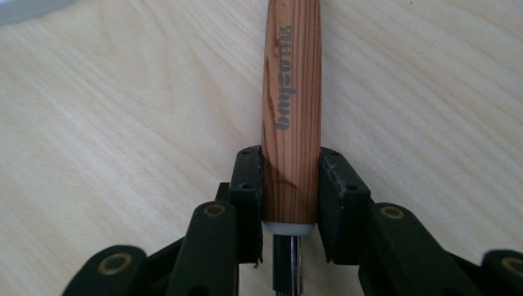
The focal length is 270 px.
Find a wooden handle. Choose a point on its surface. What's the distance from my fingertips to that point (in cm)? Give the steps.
Where the fingertips would meet: at (282, 163), depth ≈ 11.2 cm
Wooden handle: at (292, 42), depth ≈ 8.4 cm
Forward = object depth - fingertip depth = 8.4 - 11.2 = -2.8 cm
Right of the fingertips ≈ 0.1 cm
Down from the fingertips ≈ -4.0 cm
Distance = sqrt(forward^2 + right^2 + down^2) = sqrt((-2.8)^2 + 0.1^2 + (-4.0)^2) = 4.9 cm
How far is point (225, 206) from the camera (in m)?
0.069
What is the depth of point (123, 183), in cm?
11.5
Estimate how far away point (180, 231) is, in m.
0.113
